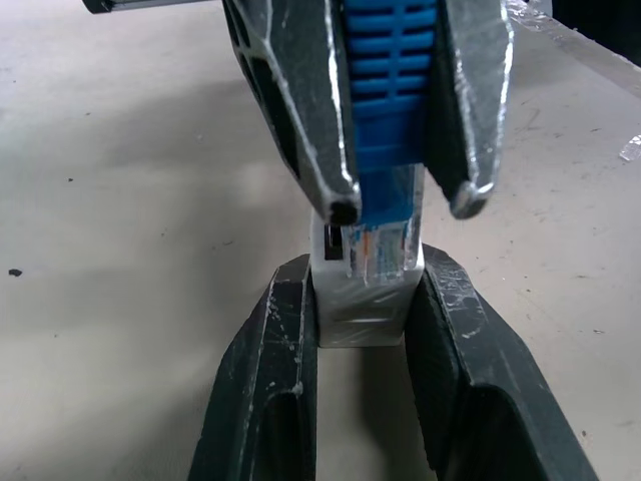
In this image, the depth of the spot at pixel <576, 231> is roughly 11 cm.
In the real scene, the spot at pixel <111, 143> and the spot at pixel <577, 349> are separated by 15 cm, point to point.
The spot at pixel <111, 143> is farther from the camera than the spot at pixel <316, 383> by 6 cm.
